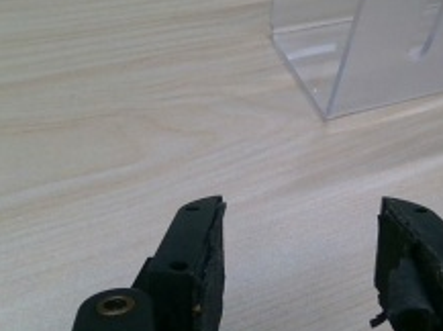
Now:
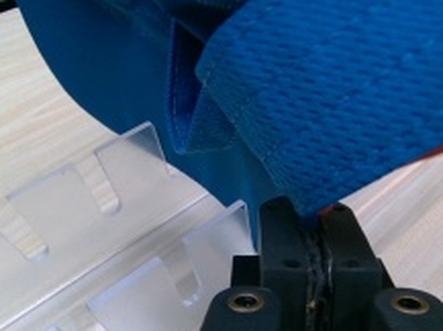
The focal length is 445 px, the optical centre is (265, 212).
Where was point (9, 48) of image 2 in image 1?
out of view
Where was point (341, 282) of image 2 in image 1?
on the gripper
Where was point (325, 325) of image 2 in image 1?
on the gripper
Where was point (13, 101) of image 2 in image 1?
out of view
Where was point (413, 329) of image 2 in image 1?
on the gripper
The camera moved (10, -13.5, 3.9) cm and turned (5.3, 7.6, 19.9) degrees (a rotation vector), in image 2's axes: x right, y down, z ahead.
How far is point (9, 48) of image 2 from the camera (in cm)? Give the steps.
Same point in image 1: out of view, so can't triangulate
Depth by eye ~ 36.9 cm
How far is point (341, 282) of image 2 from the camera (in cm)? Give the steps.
Same point in image 1: it moves with the camera, so can't triangulate
Depth by eye ~ 8.0 cm
